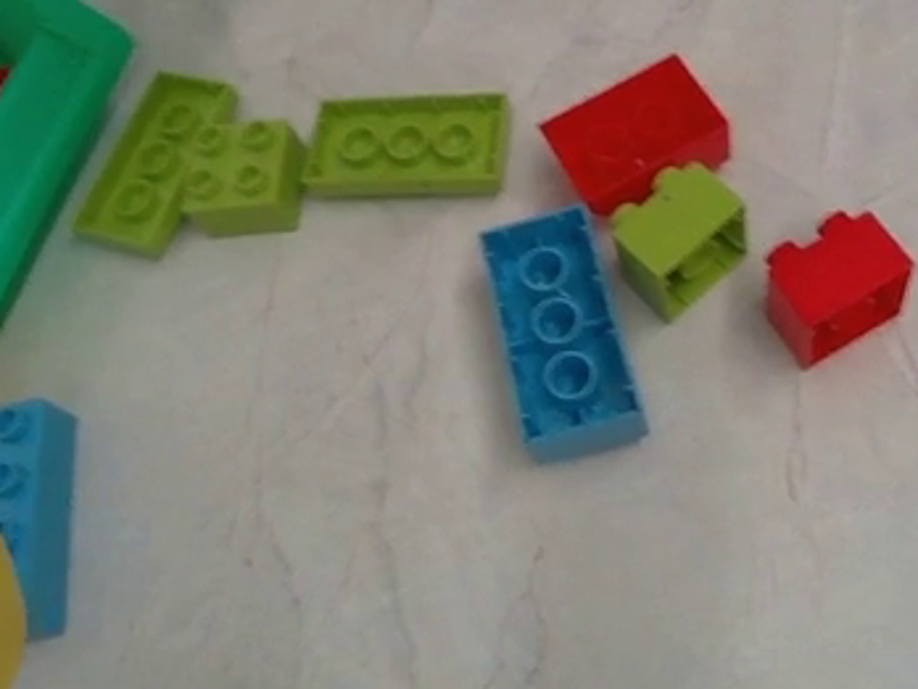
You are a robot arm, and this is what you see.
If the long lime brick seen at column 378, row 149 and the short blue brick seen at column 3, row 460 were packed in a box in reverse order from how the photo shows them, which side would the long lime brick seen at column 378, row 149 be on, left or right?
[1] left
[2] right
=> 1
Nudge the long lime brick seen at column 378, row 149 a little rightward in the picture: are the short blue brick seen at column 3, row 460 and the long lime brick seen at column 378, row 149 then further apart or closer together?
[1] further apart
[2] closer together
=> 1
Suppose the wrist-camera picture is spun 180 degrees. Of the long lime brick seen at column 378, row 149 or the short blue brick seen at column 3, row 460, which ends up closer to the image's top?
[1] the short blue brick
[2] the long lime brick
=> 1
